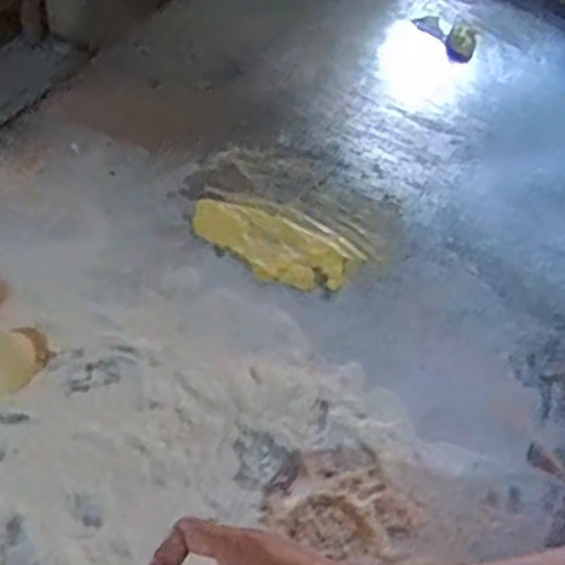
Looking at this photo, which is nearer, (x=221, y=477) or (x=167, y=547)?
(x=167, y=547)

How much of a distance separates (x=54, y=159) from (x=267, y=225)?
221 mm

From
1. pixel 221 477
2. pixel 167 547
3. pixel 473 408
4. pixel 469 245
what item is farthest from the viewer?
pixel 469 245

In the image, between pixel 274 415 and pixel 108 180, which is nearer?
pixel 274 415

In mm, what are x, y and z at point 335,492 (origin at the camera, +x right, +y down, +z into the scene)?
(40, 158, 595)

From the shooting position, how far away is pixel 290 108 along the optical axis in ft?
2.681

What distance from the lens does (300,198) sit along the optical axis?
750 millimetres

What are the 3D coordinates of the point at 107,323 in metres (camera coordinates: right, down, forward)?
(-0.148, 0.034, 0.658)

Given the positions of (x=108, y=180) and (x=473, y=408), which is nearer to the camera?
(x=473, y=408)

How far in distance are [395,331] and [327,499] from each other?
163 mm

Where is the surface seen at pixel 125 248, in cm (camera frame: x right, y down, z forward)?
(-14.3, -3.2, 70.7)

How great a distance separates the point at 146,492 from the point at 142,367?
10.2 cm

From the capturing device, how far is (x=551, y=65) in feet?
3.153

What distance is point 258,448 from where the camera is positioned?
60.5 cm

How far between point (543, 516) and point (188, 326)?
0.316 metres

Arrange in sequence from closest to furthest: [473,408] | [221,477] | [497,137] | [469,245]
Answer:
1. [221,477]
2. [473,408]
3. [469,245]
4. [497,137]

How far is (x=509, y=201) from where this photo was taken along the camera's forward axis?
79.2cm

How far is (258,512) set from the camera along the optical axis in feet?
1.900

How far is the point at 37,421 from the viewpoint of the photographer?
0.596 meters

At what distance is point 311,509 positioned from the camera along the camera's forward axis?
587mm

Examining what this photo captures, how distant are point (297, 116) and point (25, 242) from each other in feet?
1.013

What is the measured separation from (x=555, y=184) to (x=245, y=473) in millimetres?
458

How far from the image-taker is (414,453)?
62.2 centimetres
